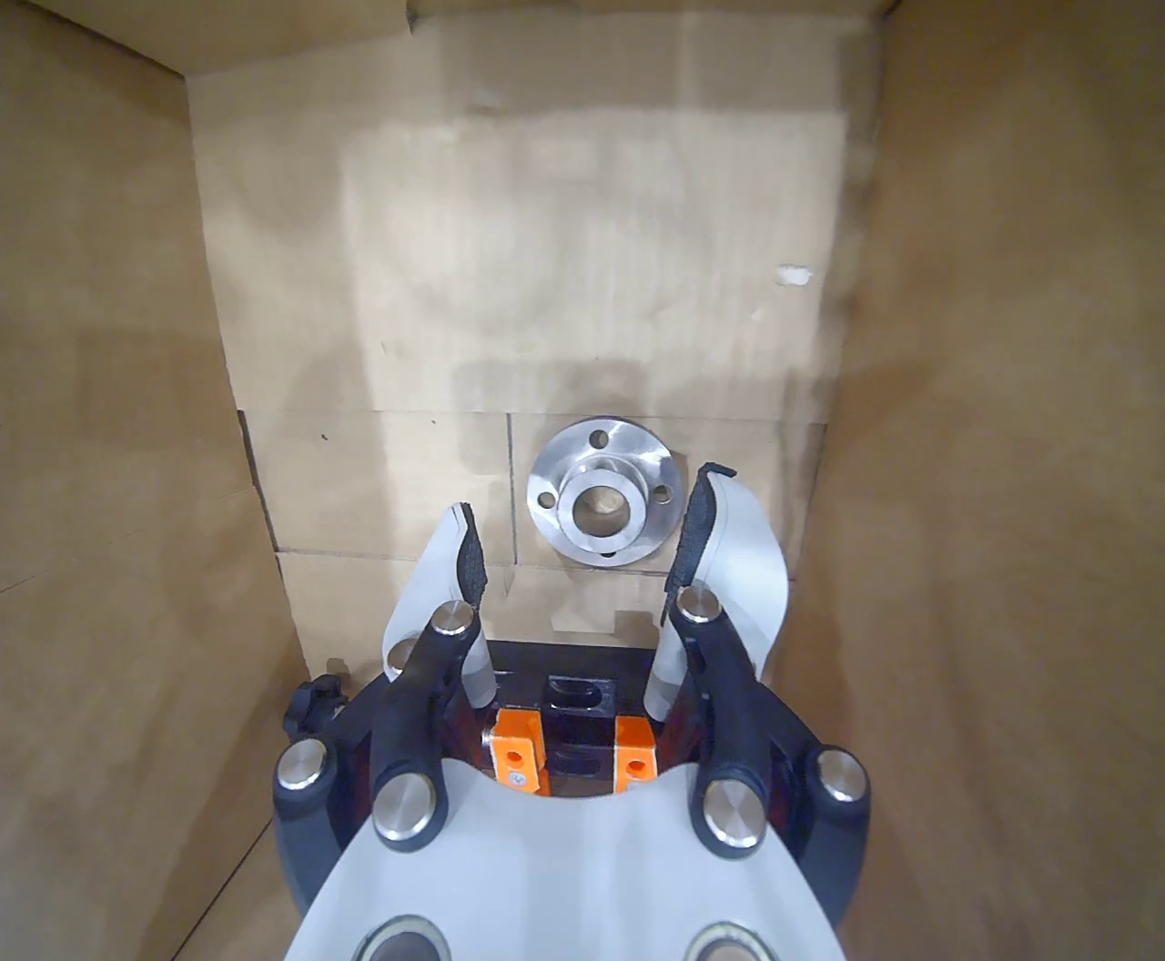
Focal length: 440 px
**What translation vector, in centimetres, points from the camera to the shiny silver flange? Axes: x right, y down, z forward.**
(1.2, 0.2, 16.5)

